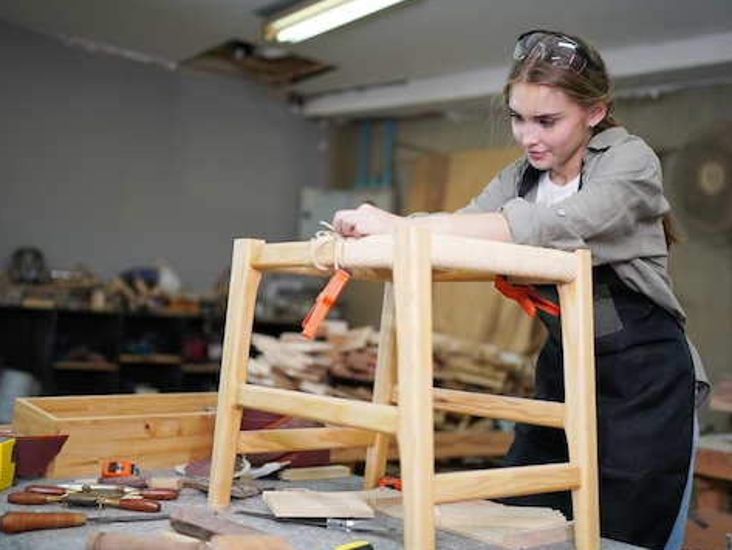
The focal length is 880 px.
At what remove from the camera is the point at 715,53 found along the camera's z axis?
5931mm

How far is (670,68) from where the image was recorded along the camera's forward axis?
20.3ft

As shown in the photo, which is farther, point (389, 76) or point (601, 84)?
point (389, 76)

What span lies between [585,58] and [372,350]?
143 inches

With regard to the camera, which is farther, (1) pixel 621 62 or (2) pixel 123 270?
(2) pixel 123 270

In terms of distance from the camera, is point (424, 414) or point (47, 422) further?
point (47, 422)

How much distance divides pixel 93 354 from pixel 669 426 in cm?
580

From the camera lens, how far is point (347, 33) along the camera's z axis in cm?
667

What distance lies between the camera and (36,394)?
21.5ft

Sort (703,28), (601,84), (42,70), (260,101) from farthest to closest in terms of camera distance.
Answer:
(260,101)
(42,70)
(703,28)
(601,84)

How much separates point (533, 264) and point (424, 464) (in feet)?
1.32

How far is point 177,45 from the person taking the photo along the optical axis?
24.6ft

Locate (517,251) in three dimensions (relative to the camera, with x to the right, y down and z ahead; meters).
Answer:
(0.26, -0.04, 1.47)

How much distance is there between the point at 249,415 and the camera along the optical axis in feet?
7.58

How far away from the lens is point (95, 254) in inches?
303

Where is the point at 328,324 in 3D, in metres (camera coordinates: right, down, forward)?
(-0.23, 0.30, 5.39)

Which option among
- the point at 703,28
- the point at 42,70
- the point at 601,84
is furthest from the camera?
the point at 42,70

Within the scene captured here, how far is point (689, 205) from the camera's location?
248 inches

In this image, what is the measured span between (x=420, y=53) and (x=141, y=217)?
2925 millimetres

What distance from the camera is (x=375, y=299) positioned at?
28.5ft

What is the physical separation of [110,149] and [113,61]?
0.78 meters

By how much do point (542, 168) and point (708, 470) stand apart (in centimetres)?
219

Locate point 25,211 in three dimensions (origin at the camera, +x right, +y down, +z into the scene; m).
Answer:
(-2.80, -0.52, 7.36)
